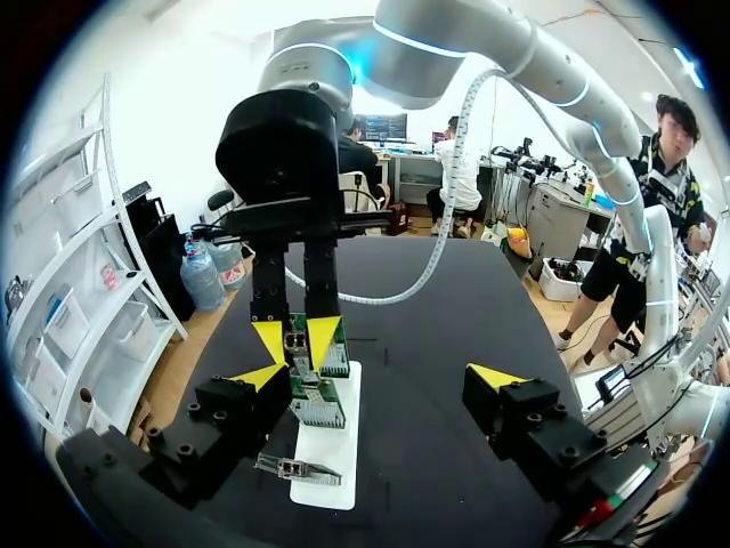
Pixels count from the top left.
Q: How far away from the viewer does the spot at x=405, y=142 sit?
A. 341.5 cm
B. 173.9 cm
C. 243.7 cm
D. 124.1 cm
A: C.
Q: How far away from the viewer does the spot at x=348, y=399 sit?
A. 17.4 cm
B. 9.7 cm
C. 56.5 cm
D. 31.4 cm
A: D.
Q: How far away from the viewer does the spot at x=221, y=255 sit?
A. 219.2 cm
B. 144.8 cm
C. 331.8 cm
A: B.
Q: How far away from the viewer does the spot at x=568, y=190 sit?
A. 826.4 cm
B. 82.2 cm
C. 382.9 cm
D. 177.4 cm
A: D.
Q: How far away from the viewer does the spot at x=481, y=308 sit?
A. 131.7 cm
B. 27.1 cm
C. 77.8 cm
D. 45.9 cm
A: D.
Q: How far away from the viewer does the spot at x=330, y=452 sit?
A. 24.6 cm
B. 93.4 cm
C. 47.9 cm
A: A.
